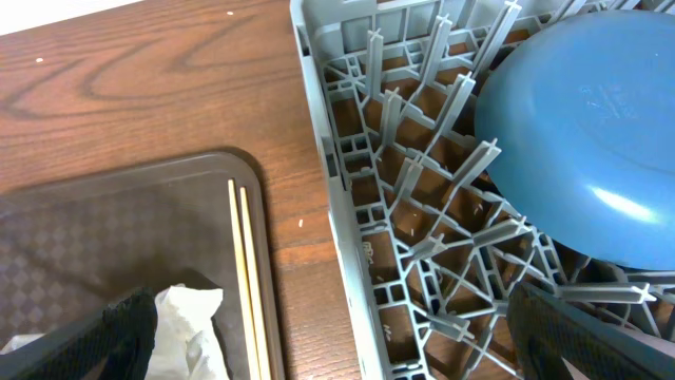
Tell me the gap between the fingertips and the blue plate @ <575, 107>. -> 0.218 m
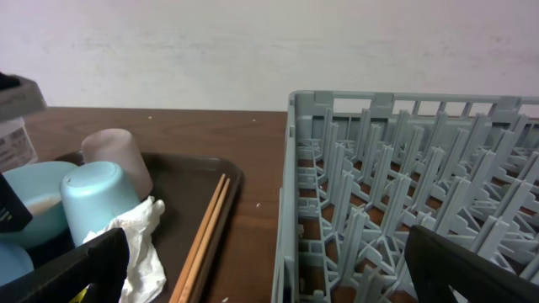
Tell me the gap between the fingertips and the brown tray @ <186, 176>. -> 0.329 m
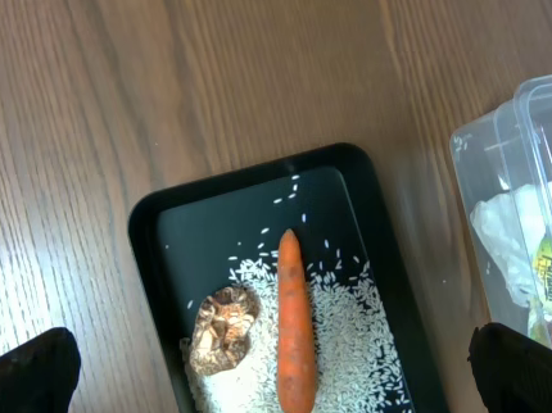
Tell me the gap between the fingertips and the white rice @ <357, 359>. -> 0.270 m
